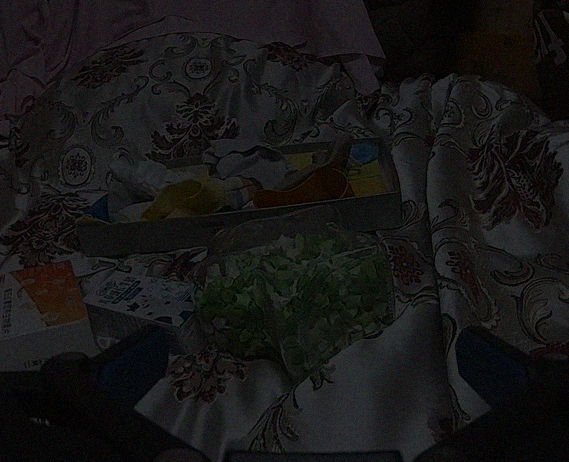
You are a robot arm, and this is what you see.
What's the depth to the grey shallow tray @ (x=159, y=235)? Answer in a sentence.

Relative to the camera, the grey shallow tray @ (x=159, y=235) sits at a depth of 0.460 metres.

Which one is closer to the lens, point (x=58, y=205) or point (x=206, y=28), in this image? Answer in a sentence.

Of point (x=58, y=205) and point (x=206, y=28), the lower depth value goes to point (x=58, y=205).

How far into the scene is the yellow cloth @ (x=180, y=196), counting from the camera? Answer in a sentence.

The yellow cloth @ (x=180, y=196) lies at roughly 0.463 metres from the camera.

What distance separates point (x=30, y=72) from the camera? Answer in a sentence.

Along the camera's viewing axis, point (x=30, y=72) is 0.998 metres out.

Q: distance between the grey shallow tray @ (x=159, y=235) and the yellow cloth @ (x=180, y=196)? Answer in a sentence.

Taking depth into account, the grey shallow tray @ (x=159, y=235) and the yellow cloth @ (x=180, y=196) are 0.046 metres apart.

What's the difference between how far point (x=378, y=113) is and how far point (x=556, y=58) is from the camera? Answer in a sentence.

The extra depth of point (x=378, y=113) over point (x=556, y=58) is 0.362 metres.

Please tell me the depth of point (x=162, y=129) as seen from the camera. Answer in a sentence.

The camera's distance to point (x=162, y=129) comes out to 0.739 metres.

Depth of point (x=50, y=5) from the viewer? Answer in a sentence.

Measured from the camera, point (x=50, y=5) is 1.050 metres away.

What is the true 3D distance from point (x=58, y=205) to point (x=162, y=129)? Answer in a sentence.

distance from point (x=58, y=205) to point (x=162, y=129) is roughly 0.252 metres

